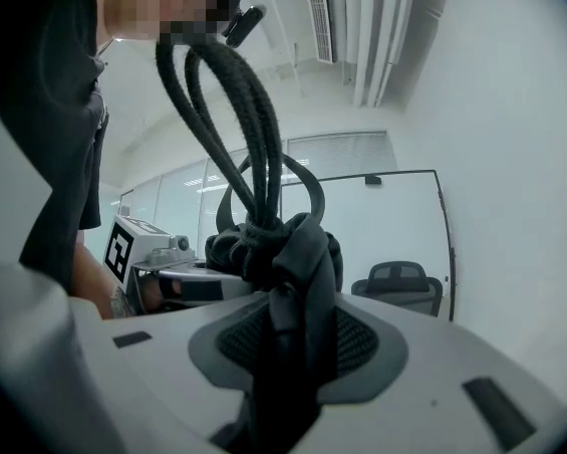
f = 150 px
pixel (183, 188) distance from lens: 1.91 m
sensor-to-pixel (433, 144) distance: 0.83 m
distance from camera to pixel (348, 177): 0.98 m
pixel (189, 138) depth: 1.99 m
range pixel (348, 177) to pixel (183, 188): 2.10 m
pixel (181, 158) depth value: 2.00 m
